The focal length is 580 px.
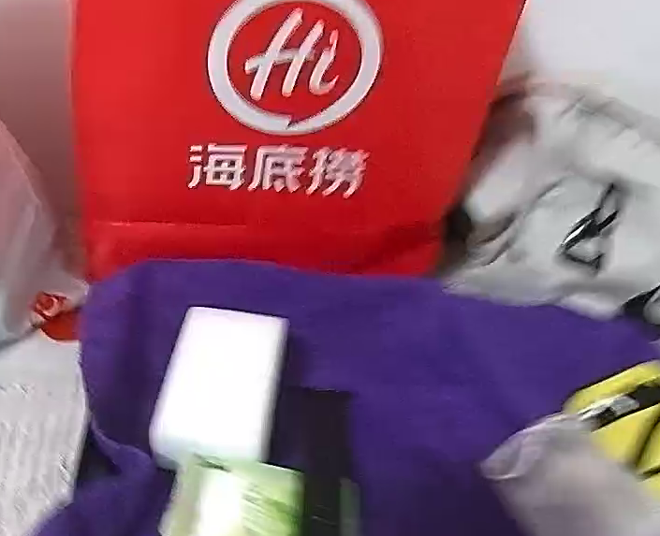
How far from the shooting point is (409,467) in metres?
0.274

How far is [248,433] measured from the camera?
0.239 meters

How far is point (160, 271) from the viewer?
1.038ft

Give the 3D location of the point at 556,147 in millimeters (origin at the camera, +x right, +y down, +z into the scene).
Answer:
(141, -85, 349)

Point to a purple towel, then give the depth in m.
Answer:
(426, 383), 0.321 m

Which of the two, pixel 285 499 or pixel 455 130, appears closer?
pixel 285 499

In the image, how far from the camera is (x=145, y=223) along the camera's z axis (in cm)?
32.8

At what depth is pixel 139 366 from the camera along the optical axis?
27.3 cm

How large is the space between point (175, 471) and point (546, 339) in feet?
0.768

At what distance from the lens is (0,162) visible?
272mm

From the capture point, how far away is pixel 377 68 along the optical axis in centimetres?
29.2

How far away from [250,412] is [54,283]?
6.82 inches

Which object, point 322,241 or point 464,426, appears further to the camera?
point 322,241

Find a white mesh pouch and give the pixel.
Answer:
[586, 516]

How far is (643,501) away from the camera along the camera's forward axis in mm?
239

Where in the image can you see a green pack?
(227, 525)

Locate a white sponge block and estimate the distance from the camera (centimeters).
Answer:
[218, 383], 25.7 centimeters

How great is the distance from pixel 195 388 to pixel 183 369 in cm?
1.3

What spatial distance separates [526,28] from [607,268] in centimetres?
20.3

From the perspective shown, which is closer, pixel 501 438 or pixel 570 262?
pixel 501 438

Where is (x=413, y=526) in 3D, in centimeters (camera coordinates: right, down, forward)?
(3.8, 11.9, 24.5)
